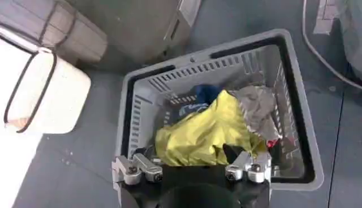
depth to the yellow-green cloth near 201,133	336 millimeters.
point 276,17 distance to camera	440 millimeters.
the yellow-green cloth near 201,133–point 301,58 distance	262 millimeters.
